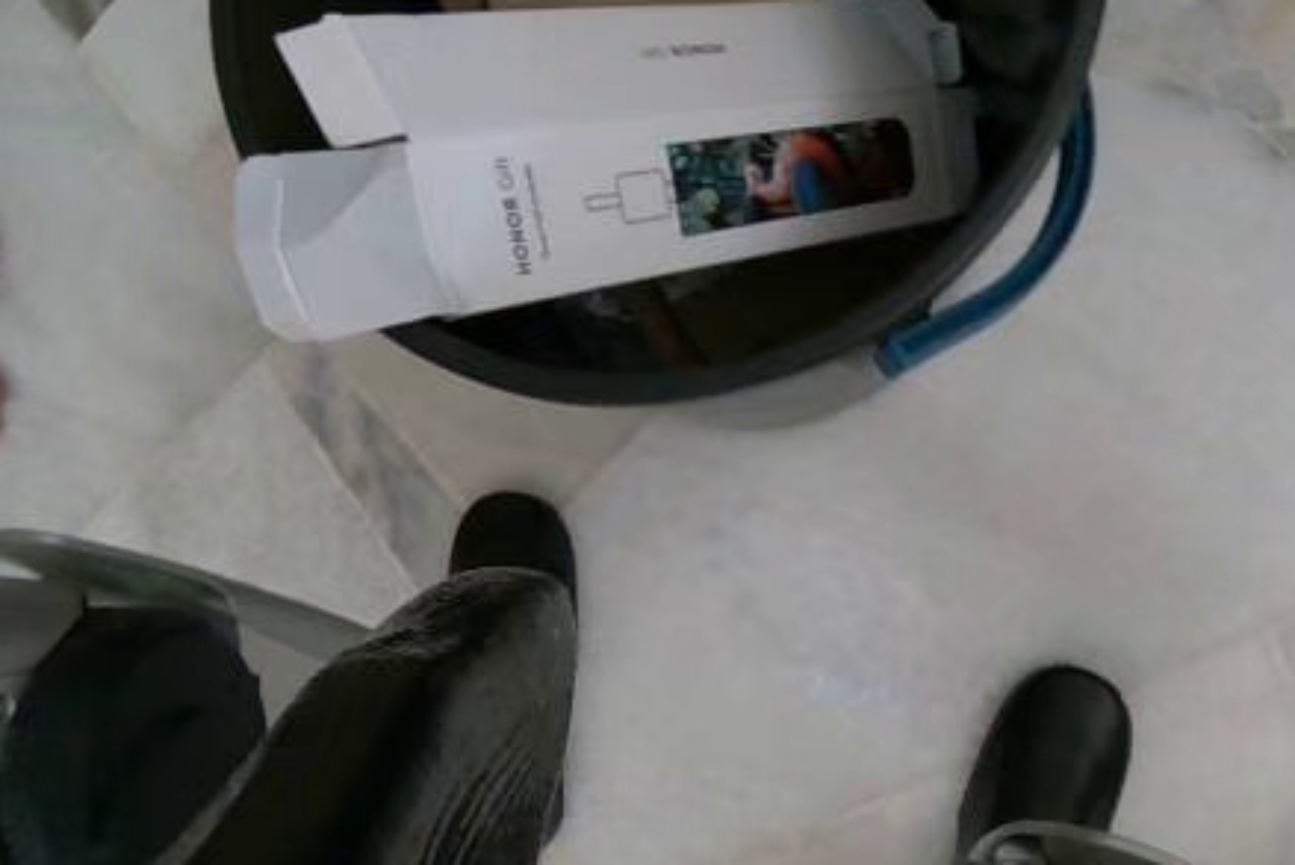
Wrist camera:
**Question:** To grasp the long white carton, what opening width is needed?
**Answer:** 0.102 meters

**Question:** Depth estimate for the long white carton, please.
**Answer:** 0.424 meters

